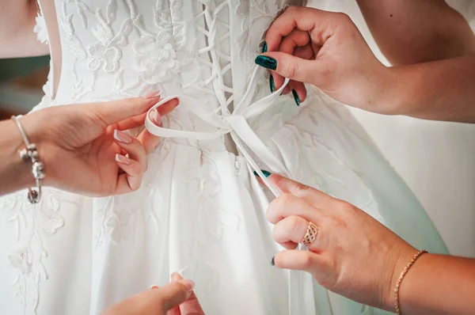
The depth of the silver bracelet near (x=35, y=163) is 468 mm.
The estimated depth of the spot at (x=161, y=70) from the camera is 513 mm.
A string stretched from the silver bracelet near (x=35, y=163) to the spot at (x=305, y=66) would measure 262 mm.
The spot at (x=40, y=176) appears at a camera distance of 471 mm.
The 3D distance between the spot at (x=228, y=252) and the spot at (x=40, y=176) comes to 183 mm.
The spot at (x=305, y=66) is at a depth of 526 mm.
In this image, the depth of the spot at (x=228, y=252) is roughly 517 mm.
